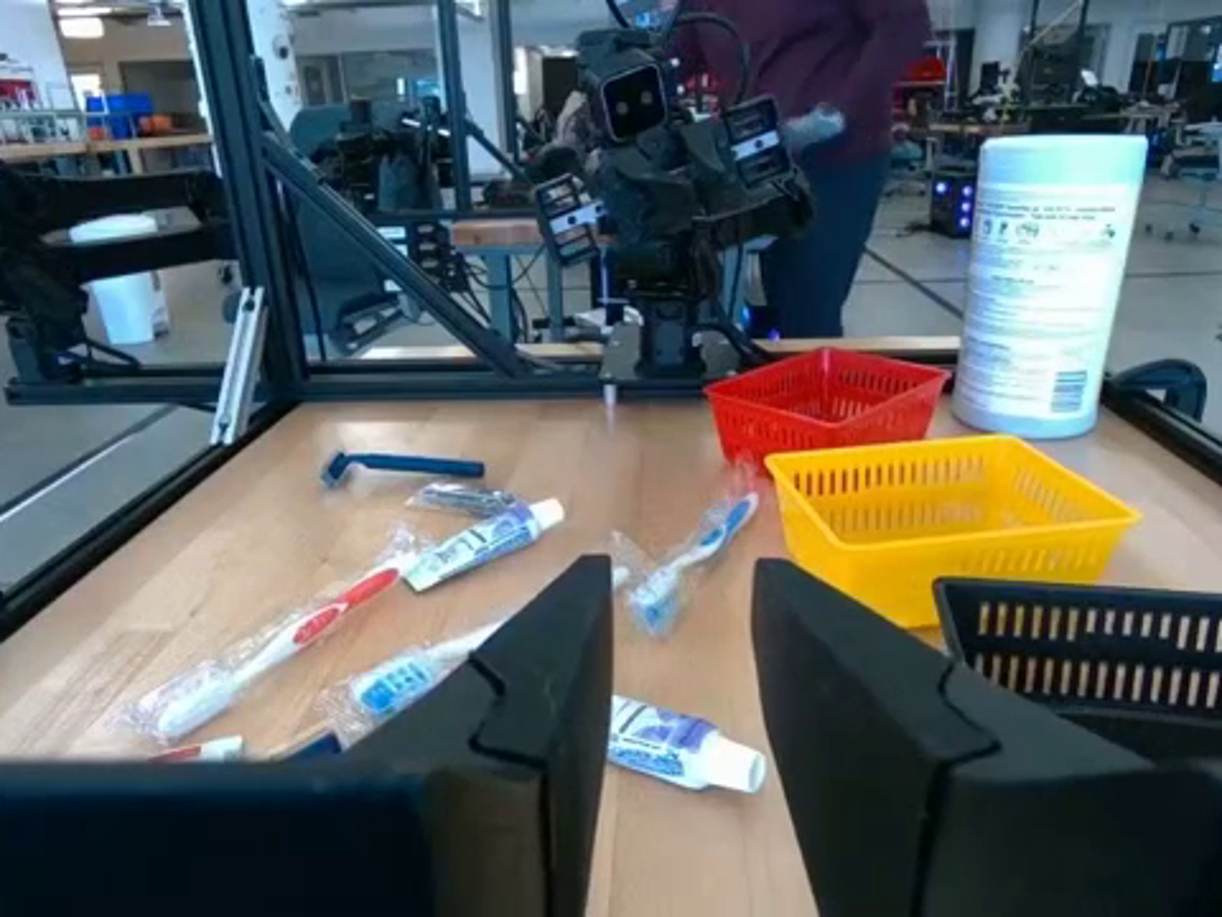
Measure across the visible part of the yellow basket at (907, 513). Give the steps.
Physical size ~ 16.6 cm
Edges: (787, 546), (1137, 513)
Size in the image = sqrt((1137 - 787)**2 + (546 - 513)**2) = 352 px
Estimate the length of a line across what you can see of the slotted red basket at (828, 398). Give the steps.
Physical size ~ 16.7 cm
Edges: (717, 424), (945, 379)
Size in the image = sqrt((945 - 717)**2 + (424 - 379)**2) = 232 px
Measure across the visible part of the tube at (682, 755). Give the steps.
Physical size ~ 2.5 cm
Edges: (675, 782), (693, 719)
Size in the image = sqrt((693 - 675)**2 + (782 - 719)**2) = 66 px
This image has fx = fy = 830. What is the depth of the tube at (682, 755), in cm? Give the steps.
Distance = focal length * physical size / size in the image = 830 * 2.5 / 66 = 31.4 cm
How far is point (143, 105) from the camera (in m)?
3.83
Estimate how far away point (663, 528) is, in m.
0.52
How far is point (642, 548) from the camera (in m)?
0.49
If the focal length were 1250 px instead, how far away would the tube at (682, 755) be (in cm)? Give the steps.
Distance = focal length * physical size / size in the image = 1250 * 2.5 / 66 = 47.3 cm
